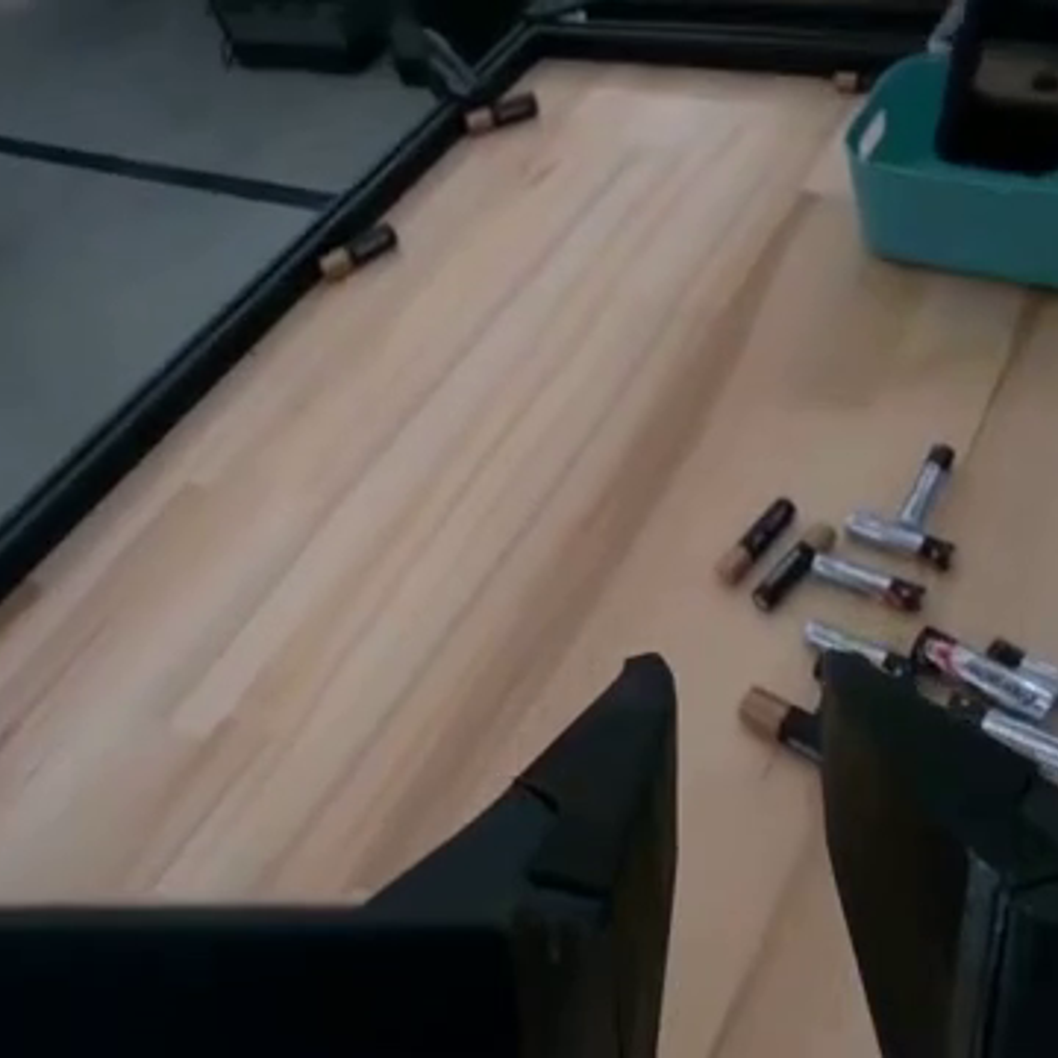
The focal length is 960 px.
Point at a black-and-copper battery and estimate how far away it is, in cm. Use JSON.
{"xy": [768, 527], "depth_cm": 38.3}
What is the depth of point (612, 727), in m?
0.085
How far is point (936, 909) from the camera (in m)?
0.070
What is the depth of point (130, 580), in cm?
44.2
